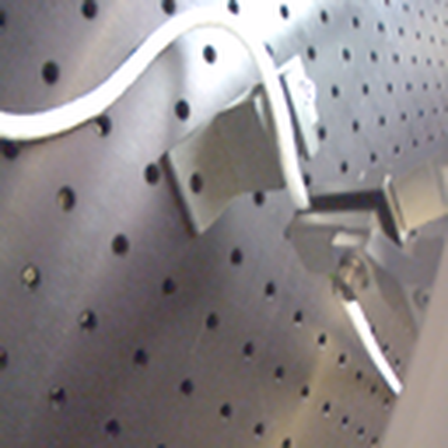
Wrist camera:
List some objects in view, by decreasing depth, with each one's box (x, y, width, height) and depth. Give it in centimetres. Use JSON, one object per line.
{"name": "metal bracket", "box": [168, 60, 150, 174], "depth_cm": 15.8}
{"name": "white cable", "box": [0, 10, 308, 200], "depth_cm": 12.1}

